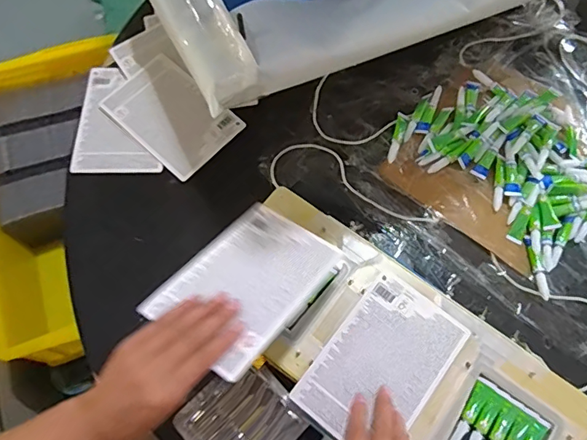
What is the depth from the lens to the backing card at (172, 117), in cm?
64.1
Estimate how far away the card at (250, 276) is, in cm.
46.1
